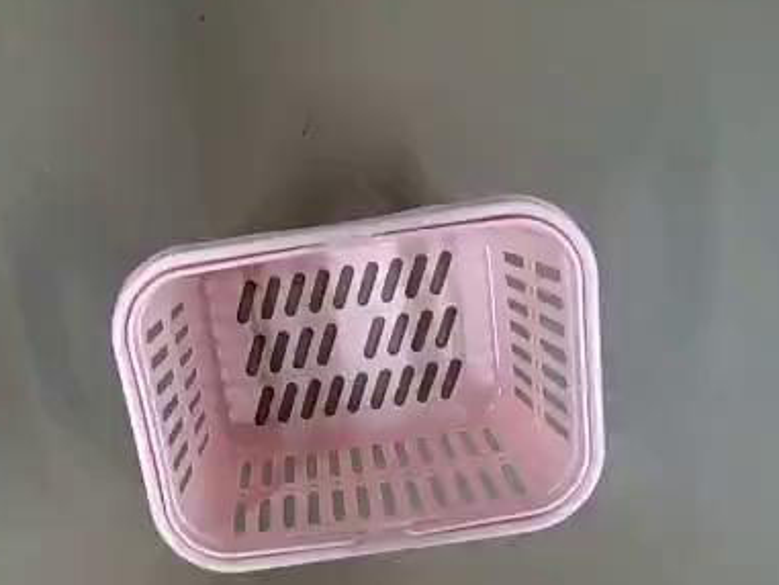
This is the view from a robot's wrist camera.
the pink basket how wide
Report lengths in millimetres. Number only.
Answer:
192
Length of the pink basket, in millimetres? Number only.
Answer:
273
